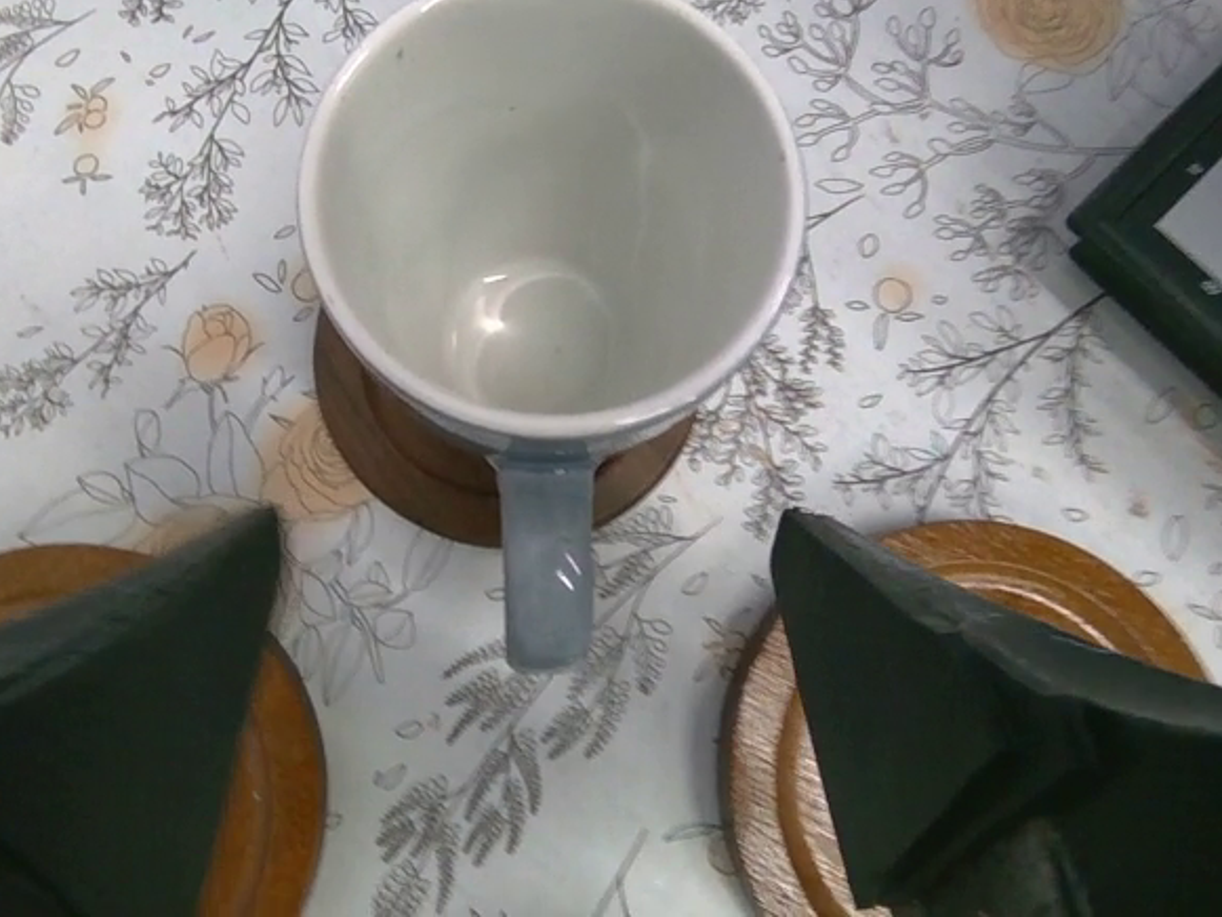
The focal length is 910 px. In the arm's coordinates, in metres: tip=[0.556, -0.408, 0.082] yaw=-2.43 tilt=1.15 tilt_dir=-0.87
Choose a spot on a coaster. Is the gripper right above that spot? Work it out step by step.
Coaster: pixel (1016, 564)
Where the gripper would land: (527, 535)
Error right in the picture ~ 0.107 m
Error up in the picture ~ 0.002 m
Picture right, in the arm's axes = (cos(yaw), sin(yaw)) = (cos(-2.43), sin(-2.43)) = (-0.757, -0.653)
Picture up, in the arm's axes = (-sin(yaw), cos(yaw)) = (0.653, -0.757)
Move = error right * picture right + error up * picture up = 0.107 * (-0.757, -0.653) + 0.002 * (0.653, -0.757) = (-0.080, -0.071) m
Target = tip + move = (0.556, -0.408) + (-0.080, -0.071) = (0.476, -0.479) m
Length of the move = sqrt((-0.080)**2 + (-0.071)**2) = 0.107 m
Lined up (within 0.02 m)? 0.107 >= 0.02, so no
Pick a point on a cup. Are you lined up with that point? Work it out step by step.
Cup: pixel (552, 165)
Where the gripper would land: (527, 535)
Error right in the picture ~ 0.004 m
Error up in the picture ~ 0.069 m
Picture right, in the arm's axes = (cos(yaw), sin(yaw)) = (cos(-2.43), sin(-2.43)) = (-0.757, -0.653)
Picture up, in the arm's axes = (-sin(yaw), cos(yaw)) = (0.653, -0.757)
Move = error right * picture right + error up * picture up = 0.004 * (-0.757, -0.653) + 0.069 * (0.653, -0.757) = (0.042, -0.055) m
Target = tip + move = (0.556, -0.408) + (0.042, -0.055) = (0.598, -0.463) m
Length of the move = sqrt(0.042**2 + (-0.055)**2) = 0.069 m
Lined up (within 0.02 m)? 0.069 >= 0.02, so no
